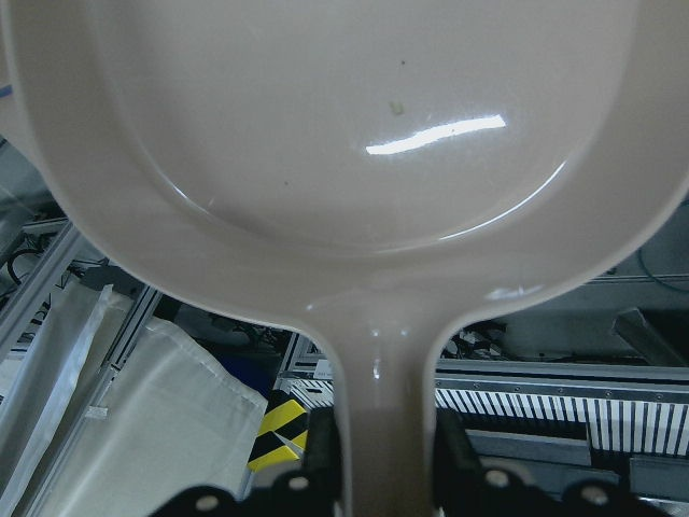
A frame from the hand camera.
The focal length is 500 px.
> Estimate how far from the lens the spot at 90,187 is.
approx. 7 inches
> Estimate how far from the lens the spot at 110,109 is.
approx. 8 inches
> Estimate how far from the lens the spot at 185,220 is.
approx. 8 inches
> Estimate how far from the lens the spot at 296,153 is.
approx. 8 inches
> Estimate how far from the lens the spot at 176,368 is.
approx. 68 inches
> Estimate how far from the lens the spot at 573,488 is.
approx. 4 inches
